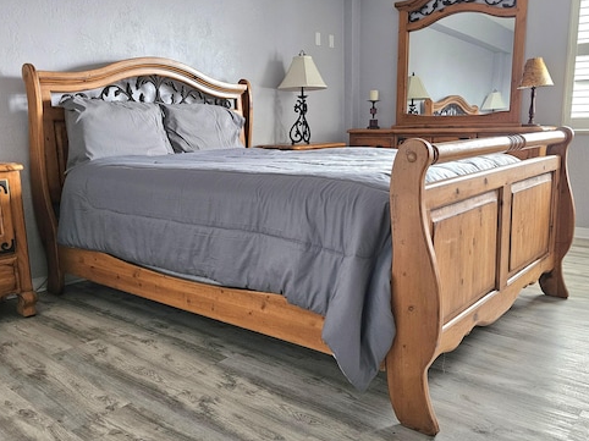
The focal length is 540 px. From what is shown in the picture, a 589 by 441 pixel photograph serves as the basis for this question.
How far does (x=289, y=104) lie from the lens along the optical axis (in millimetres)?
4811

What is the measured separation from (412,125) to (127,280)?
331 cm

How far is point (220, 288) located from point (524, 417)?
119 centimetres

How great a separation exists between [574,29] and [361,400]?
146 inches

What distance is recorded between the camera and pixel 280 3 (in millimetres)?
4585

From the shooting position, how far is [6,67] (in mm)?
2991

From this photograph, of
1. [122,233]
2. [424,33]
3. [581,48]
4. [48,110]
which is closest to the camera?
[122,233]

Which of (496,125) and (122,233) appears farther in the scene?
(496,125)

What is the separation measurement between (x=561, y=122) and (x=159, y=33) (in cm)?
317

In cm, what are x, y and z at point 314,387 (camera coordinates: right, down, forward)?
(7, 60, 191)

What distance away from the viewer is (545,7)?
4.30 meters

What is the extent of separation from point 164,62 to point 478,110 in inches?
105

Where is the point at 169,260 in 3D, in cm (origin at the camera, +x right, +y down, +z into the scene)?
(-54, 18, 234)

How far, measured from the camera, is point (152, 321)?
2612mm

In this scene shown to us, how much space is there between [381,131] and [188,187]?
2941mm

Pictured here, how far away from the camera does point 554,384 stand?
6.21 ft

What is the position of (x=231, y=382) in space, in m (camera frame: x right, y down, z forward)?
(-0.23, 0.60, 1.95)

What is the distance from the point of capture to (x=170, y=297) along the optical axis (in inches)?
95.8

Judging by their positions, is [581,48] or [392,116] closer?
[581,48]

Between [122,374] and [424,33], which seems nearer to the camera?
[122,374]

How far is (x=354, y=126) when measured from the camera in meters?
5.50

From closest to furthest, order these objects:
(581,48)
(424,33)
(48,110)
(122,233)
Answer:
(122,233)
(48,110)
(581,48)
(424,33)

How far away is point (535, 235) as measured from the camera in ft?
8.37
